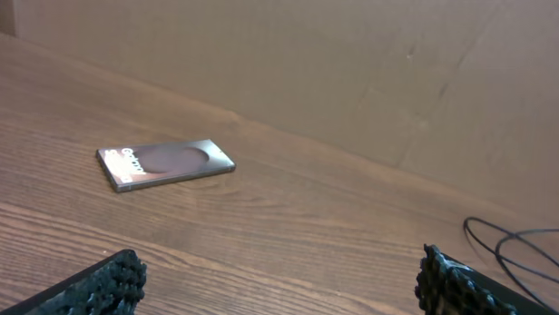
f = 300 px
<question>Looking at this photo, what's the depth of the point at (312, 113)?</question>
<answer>About 0.615 m from the camera.</answer>
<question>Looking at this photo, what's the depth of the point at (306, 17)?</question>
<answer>About 0.534 m from the camera.</answer>
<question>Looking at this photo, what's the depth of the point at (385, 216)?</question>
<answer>About 0.471 m from the camera.</answer>
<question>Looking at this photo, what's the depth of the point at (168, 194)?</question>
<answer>About 0.350 m from the camera.</answer>
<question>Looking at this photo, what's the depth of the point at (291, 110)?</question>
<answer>About 0.613 m from the camera.</answer>
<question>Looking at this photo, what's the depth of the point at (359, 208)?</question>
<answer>About 0.467 m from the camera.</answer>
